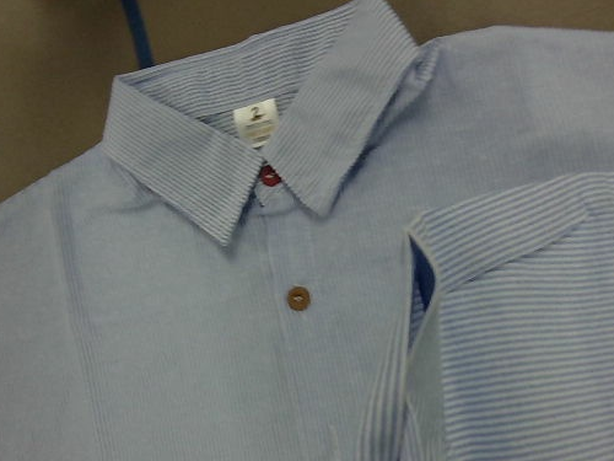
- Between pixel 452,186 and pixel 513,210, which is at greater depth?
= pixel 452,186
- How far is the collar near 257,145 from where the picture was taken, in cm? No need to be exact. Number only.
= 33
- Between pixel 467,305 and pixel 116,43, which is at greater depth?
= pixel 116,43
